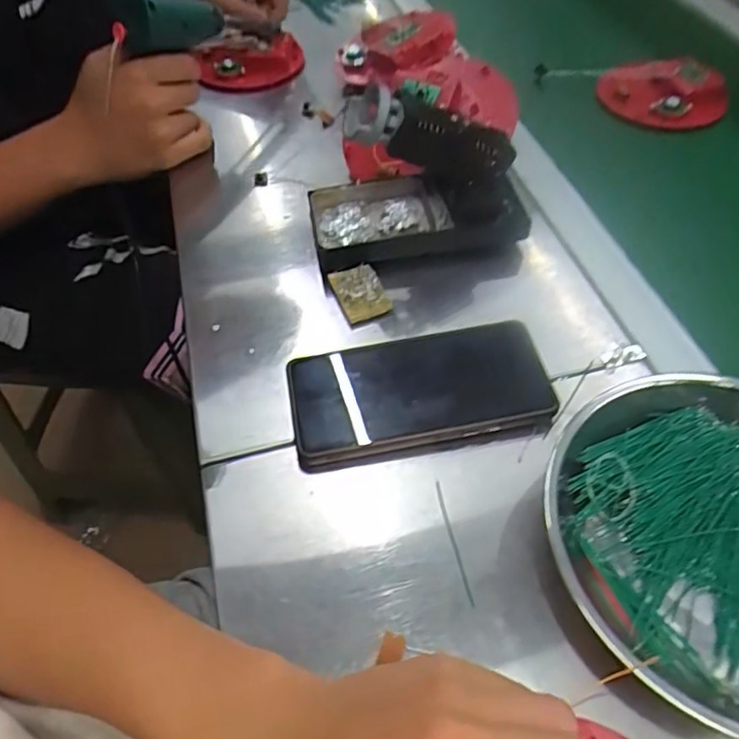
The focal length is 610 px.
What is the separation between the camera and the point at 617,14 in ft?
3.097

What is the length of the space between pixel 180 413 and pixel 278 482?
2.714 feet

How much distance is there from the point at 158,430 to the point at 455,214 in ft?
2.789

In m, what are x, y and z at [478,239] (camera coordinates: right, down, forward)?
(0.086, -0.102, 0.480)

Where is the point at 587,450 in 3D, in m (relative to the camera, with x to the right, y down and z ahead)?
(0.127, 0.047, 0.355)

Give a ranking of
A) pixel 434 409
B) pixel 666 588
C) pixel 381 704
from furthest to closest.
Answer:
pixel 434 409
pixel 666 588
pixel 381 704

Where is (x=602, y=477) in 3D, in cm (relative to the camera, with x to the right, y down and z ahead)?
(13.1, 6.1, 34.2)

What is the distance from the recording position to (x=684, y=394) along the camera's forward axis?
376 mm

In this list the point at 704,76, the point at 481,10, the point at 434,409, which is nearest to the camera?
the point at 434,409

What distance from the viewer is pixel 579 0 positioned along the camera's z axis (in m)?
0.947

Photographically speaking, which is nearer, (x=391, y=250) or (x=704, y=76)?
(x=391, y=250)

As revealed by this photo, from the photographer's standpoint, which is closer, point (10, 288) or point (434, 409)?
point (434, 409)

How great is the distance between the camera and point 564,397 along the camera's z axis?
1.330 feet

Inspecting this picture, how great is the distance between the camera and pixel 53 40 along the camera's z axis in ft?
1.973

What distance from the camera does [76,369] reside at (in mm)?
762

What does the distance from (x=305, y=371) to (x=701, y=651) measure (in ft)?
0.888

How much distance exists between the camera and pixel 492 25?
37.83 inches

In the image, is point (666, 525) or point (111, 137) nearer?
point (666, 525)

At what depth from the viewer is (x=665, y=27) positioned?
3.011ft

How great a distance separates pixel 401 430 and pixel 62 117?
0.409 metres

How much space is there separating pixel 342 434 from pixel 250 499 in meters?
0.069

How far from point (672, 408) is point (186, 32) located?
55.5cm

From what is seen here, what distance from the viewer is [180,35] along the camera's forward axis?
59.1 cm
